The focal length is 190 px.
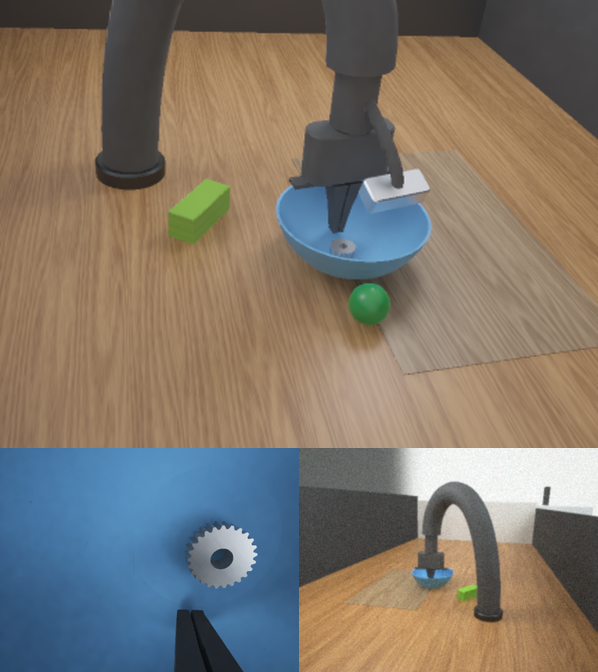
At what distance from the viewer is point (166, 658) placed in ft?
0.33

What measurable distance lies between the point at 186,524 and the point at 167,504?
0.53 inches

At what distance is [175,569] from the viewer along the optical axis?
0.10 meters

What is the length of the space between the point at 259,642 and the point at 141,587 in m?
0.07

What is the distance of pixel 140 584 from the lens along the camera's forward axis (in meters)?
0.10

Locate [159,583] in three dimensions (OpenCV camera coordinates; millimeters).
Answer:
(6, 13, 102)

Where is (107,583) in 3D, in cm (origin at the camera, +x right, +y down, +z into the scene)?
(-2.1, 1.2, 9.6)

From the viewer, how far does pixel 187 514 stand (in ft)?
0.29

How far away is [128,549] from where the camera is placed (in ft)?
0.31

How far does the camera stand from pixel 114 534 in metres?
0.09

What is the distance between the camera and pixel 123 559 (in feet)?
0.32

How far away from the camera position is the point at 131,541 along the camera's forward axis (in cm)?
9.4

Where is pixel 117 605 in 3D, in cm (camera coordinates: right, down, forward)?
(-1.7, 2.4, 9.9)

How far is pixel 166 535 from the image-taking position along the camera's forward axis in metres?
0.09
